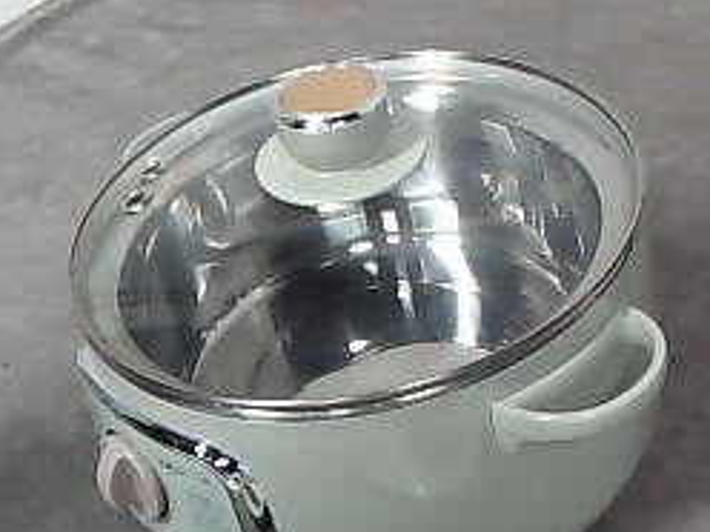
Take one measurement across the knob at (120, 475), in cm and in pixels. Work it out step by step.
Physical size ~ 3.2 cm
Edges: (97, 458), (163, 507)
Size in the image = sqrt((163 - 97)**2 + (507 - 458)**2) = 82 px
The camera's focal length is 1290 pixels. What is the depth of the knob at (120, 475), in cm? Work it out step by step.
Distance from the camera = focal length * physical size / size in the image = 1290 * 3.2 / 82 = 50.3 cm
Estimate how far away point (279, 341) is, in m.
0.627
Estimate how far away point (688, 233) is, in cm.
71.4
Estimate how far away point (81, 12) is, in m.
1.034
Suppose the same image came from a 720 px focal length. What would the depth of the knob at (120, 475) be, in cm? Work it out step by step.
Distance from the camera = focal length * physical size / size in the image = 720 * 3.2 / 82 = 28.1 cm
